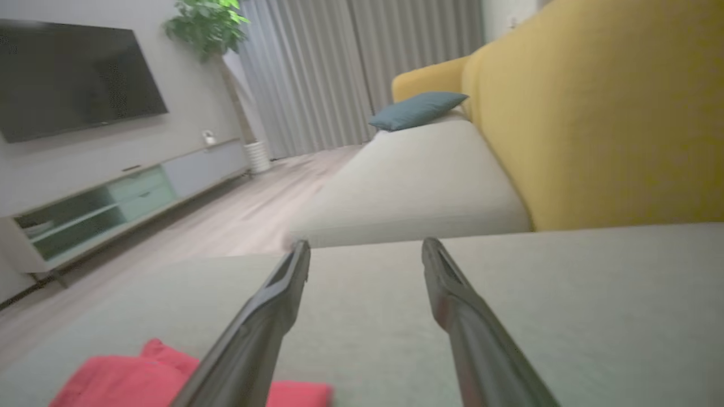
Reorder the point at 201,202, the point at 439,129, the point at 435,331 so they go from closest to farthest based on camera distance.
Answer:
the point at 435,331, the point at 439,129, the point at 201,202

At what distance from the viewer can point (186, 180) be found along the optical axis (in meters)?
2.397

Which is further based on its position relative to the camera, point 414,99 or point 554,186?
point 414,99

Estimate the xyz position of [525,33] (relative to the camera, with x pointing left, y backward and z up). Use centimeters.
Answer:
(-33.3, -55.3, 39.3)

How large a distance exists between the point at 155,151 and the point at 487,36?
3.375 m

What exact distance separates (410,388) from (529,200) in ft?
1.604

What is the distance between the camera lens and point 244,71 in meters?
3.787

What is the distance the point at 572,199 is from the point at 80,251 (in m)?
2.518

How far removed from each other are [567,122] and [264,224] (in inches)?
64.94

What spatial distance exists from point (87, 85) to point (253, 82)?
2166 millimetres

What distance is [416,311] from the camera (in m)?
0.267

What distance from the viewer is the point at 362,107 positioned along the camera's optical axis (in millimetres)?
3597

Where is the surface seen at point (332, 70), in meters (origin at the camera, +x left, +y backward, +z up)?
(0.380, -3.484, 1.958)

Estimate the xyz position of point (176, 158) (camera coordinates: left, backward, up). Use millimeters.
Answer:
(1563, -2311, 566)

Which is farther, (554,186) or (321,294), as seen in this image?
(554,186)

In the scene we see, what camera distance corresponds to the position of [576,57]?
360mm

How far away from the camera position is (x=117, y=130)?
86.59 inches

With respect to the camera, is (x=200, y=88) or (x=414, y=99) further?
(x=200, y=88)

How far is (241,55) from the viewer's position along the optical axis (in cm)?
369.7

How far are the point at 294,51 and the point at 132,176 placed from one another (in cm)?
253.7

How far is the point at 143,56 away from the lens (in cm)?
237.5

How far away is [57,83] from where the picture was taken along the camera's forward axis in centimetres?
177.6

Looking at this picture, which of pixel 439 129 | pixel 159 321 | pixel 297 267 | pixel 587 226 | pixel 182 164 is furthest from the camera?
pixel 182 164
